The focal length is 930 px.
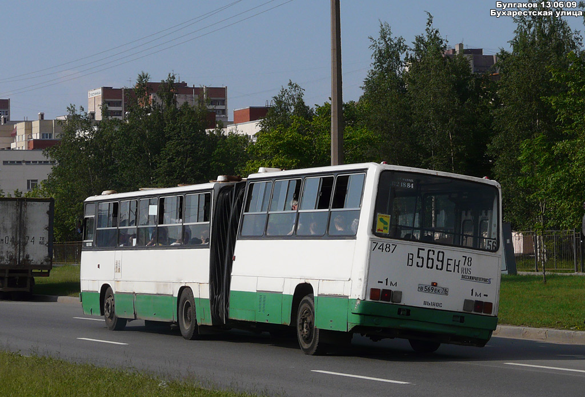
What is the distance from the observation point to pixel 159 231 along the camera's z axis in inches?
746

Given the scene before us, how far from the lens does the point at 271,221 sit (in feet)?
50.5

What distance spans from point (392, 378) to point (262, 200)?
5427 millimetres

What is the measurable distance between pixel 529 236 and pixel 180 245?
27013 millimetres

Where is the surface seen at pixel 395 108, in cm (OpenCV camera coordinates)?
(733, -642, 6625)

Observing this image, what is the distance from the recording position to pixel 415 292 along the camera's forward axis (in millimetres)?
13070

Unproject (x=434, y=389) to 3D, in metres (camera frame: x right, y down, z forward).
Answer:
(1.52, 2.06, 10.01)

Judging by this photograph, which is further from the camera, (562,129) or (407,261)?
(562,129)

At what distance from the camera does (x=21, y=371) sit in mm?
10406

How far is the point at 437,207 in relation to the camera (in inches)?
531

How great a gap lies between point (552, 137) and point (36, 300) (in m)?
34.3

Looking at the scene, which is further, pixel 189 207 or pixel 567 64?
pixel 567 64

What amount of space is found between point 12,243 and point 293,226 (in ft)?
68.3

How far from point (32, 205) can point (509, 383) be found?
25967mm

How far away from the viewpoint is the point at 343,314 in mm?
12977

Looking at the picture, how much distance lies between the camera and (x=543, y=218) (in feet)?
179

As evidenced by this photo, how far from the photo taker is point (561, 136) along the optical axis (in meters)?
56.1

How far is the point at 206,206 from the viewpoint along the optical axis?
17.3 m

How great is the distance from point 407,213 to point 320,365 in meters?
2.49

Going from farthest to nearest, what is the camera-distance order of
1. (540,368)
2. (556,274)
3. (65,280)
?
1. (65,280)
2. (556,274)
3. (540,368)

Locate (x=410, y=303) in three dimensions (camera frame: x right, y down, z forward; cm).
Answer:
(165, 147, 1301)

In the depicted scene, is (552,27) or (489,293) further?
(552,27)

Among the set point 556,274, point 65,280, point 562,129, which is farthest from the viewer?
point 562,129
